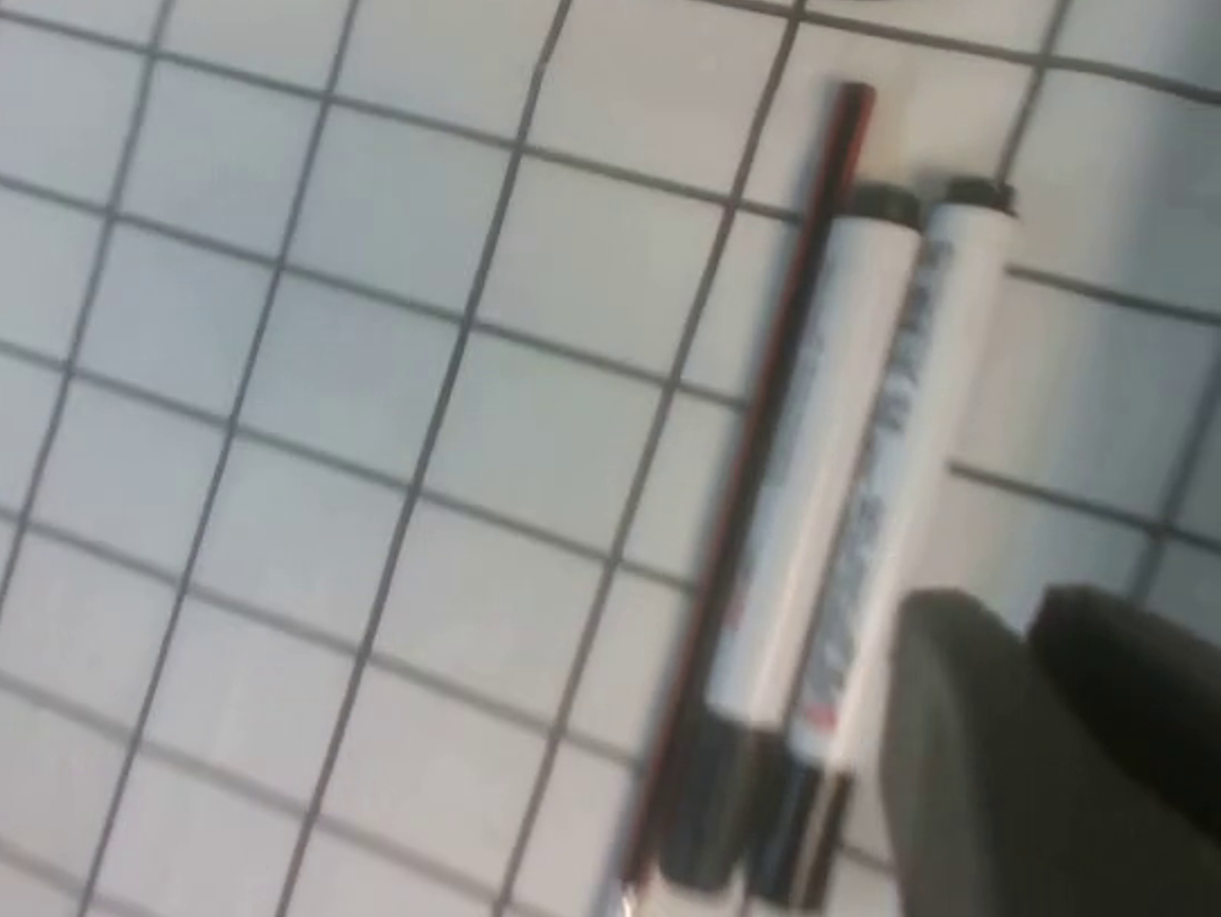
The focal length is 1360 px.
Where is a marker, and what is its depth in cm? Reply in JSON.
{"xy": [938, 345], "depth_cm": 25.7}
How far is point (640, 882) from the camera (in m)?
0.281
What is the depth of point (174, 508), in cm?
32.5
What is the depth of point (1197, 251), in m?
0.251
